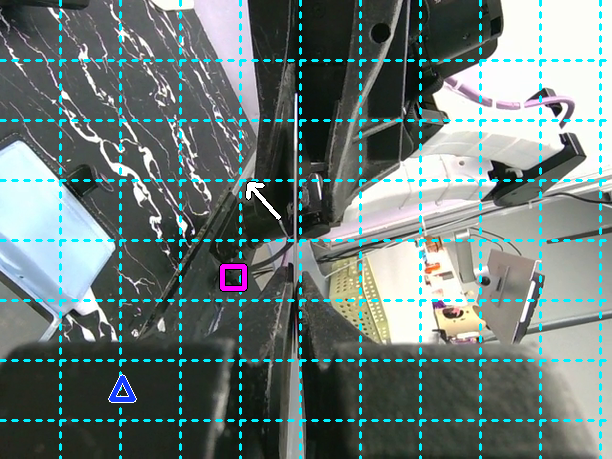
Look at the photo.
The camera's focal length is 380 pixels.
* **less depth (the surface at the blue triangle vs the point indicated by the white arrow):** the surface at the blue triangle
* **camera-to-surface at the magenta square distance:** 45.5 cm
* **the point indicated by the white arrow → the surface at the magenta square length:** 18.5 cm
